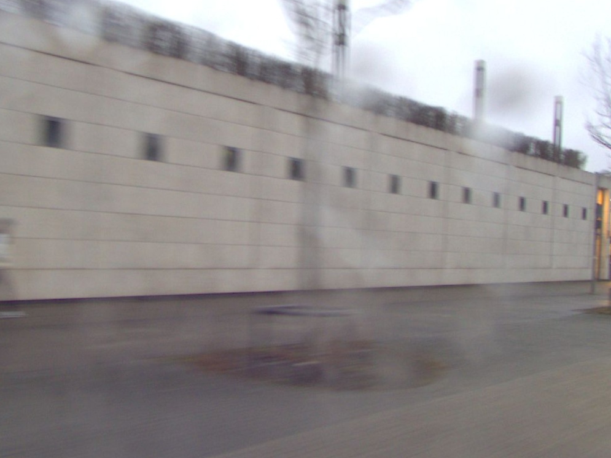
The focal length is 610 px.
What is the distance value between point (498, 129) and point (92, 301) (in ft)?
65.7

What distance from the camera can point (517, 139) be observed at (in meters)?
28.0

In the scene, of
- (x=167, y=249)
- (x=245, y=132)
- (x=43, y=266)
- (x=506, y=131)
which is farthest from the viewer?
(x=506, y=131)

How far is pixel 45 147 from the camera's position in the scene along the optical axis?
464 inches

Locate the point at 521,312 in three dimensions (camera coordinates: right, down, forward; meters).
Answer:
(4.90, 1.87, 14.81)

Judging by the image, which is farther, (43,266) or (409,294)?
(409,294)

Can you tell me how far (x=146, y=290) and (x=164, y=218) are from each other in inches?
65.6

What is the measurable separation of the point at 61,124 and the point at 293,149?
6.88 meters

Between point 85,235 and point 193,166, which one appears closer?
point 85,235

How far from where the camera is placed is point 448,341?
993 centimetres

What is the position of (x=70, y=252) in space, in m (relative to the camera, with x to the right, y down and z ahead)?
(-4.89, 0.46, 12.20)

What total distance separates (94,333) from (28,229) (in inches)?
161

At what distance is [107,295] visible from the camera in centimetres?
1278

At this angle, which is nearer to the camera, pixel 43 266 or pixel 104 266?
pixel 43 266

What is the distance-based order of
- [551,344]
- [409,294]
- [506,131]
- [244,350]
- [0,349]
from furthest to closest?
[506,131] > [409,294] > [551,344] > [244,350] > [0,349]

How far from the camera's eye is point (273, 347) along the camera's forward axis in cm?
820

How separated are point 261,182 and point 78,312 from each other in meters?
6.91

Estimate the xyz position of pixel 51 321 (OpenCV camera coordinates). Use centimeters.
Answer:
(-415, 145, 950)

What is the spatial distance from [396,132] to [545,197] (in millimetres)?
11815

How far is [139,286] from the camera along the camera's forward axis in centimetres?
1339

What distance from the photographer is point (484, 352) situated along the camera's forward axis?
8993 mm

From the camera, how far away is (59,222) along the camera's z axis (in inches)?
473

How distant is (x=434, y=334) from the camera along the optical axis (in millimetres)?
10523
